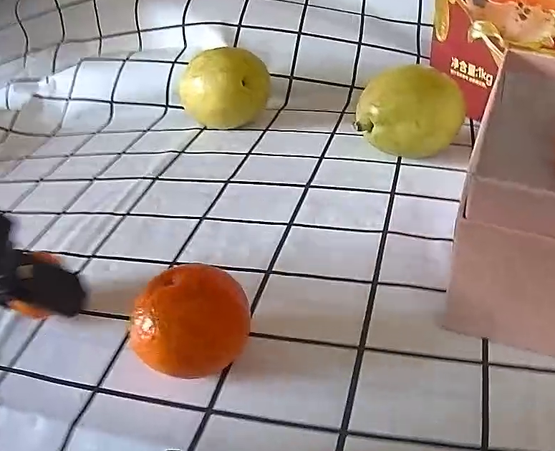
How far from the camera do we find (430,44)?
410mm

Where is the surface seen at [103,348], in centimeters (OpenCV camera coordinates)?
(-7.1, 4.8, 20.5)

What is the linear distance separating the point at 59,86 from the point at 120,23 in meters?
0.08

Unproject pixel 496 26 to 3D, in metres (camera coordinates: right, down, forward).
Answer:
(0.142, -0.141, 0.324)

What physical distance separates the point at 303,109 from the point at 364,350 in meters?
0.25

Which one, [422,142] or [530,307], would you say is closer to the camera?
[530,307]

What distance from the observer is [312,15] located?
41.1 cm

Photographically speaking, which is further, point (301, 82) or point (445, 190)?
point (301, 82)

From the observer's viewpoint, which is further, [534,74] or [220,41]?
[220,41]

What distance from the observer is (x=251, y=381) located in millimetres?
185

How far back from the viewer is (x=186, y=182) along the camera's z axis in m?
0.32

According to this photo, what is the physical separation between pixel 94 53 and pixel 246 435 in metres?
0.40

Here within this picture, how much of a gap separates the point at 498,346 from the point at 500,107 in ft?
0.48

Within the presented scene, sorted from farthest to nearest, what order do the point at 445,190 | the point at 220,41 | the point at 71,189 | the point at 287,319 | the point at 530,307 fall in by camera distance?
the point at 220,41 → the point at 71,189 → the point at 445,190 → the point at 287,319 → the point at 530,307

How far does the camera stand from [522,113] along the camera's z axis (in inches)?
12.02

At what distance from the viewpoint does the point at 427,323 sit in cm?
20.2

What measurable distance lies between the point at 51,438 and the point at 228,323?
7.8 centimetres

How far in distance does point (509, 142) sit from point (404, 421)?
201mm

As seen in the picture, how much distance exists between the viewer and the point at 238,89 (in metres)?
0.35

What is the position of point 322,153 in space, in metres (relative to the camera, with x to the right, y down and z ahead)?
(0.028, -0.046, 0.334)

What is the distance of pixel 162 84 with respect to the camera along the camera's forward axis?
413mm

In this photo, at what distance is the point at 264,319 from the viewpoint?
21.1cm

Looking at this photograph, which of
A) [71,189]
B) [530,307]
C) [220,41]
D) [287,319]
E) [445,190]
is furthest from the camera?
[220,41]
